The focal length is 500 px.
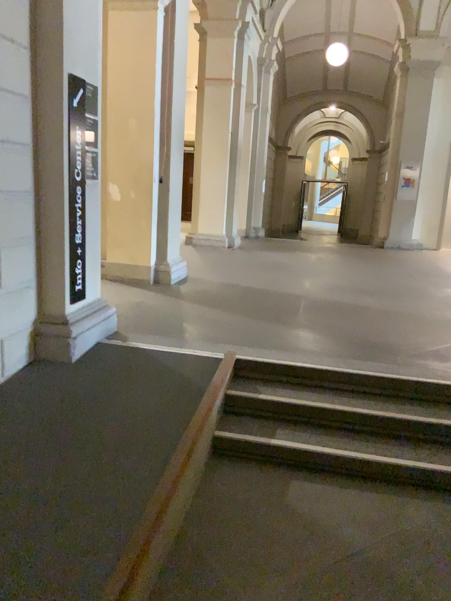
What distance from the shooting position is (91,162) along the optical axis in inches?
137

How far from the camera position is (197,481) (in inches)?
105

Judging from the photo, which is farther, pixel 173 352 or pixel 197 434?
pixel 173 352

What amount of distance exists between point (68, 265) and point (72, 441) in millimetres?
1364

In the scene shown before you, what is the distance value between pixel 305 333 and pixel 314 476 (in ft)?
5.15

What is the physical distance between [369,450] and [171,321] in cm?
201

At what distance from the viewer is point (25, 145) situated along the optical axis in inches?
117

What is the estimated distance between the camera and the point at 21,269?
10.2 ft

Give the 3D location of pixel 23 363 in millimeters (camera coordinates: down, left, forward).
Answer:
(451, 1295, 3219)

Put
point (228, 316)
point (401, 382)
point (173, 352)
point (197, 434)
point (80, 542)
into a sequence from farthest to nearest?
1. point (228, 316)
2. point (173, 352)
3. point (401, 382)
4. point (197, 434)
5. point (80, 542)

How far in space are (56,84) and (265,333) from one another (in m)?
2.39

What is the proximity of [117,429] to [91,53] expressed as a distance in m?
2.39

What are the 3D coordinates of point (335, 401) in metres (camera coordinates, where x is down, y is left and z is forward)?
(0.70, -0.72, 3.24)

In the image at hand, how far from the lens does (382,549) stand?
2.30 meters

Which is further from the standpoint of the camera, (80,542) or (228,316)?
(228,316)

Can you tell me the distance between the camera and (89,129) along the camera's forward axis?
3.42 metres

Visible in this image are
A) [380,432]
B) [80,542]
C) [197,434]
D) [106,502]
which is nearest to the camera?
[80,542]

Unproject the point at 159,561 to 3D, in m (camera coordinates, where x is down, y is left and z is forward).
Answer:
(1.09, 0.27, 2.05)

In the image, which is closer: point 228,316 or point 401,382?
point 401,382

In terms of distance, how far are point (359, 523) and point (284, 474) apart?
506 millimetres

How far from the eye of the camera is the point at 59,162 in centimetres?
322

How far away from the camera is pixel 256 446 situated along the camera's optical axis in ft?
9.80

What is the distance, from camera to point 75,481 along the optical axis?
2184 millimetres
